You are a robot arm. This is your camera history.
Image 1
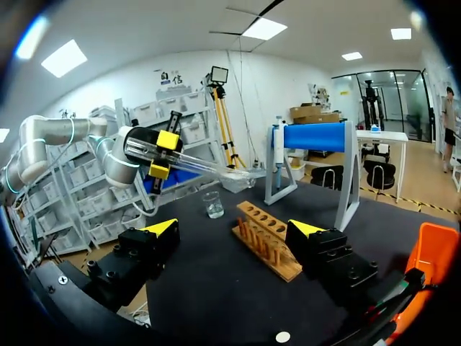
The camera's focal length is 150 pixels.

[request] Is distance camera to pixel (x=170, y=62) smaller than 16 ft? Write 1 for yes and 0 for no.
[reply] 1
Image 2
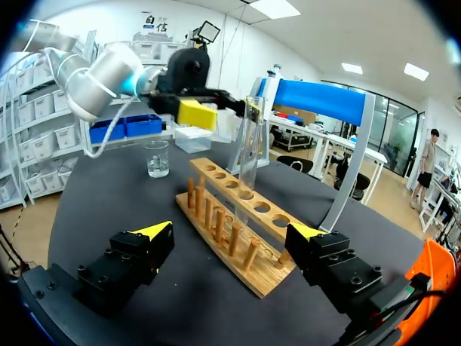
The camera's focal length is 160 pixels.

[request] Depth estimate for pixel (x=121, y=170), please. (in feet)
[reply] The depth is 1.3 ft.
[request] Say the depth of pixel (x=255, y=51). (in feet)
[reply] The depth is 8.2 ft.
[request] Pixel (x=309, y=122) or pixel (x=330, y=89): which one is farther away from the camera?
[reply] pixel (x=309, y=122)
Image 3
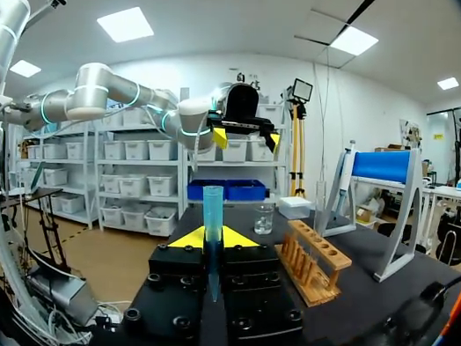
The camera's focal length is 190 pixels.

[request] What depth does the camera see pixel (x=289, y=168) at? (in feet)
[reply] About 6.8 ft.
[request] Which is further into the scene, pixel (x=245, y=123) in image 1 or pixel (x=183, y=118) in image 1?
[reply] My answer is pixel (x=245, y=123) in image 1.
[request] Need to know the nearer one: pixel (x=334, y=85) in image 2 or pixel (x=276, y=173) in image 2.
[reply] Pixel (x=276, y=173) in image 2 is nearer the lens.
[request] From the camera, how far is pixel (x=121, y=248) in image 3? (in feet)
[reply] Its depth is about 5.4 ft.
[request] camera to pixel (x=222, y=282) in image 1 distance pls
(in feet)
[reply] The camera is 0.9 ft from pixel (x=222, y=282) in image 1.
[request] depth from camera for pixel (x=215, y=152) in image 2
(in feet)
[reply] It's about 1.9 ft away.
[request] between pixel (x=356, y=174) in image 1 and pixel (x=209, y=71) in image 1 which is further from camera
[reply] Farther: pixel (x=209, y=71) in image 1
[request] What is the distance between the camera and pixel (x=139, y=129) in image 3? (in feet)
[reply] Estimated at 6.8 ft.
